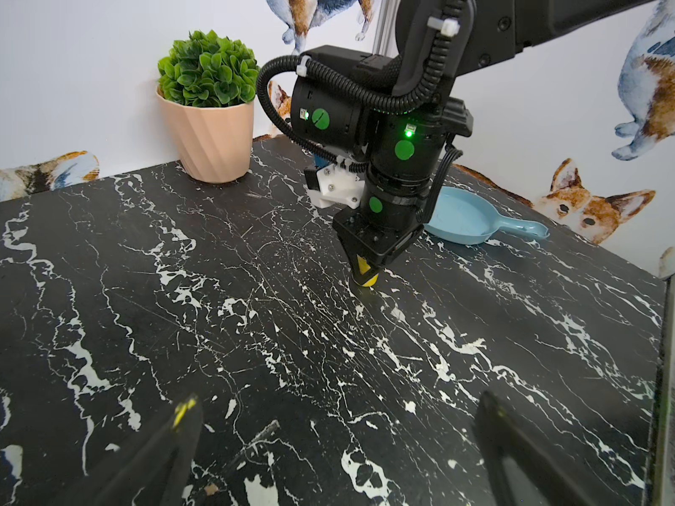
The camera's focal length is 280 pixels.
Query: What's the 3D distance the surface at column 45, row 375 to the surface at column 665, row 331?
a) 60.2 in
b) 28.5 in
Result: b
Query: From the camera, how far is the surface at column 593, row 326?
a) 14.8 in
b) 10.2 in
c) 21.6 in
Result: a
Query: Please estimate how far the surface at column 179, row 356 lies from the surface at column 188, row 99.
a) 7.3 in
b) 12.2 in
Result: b
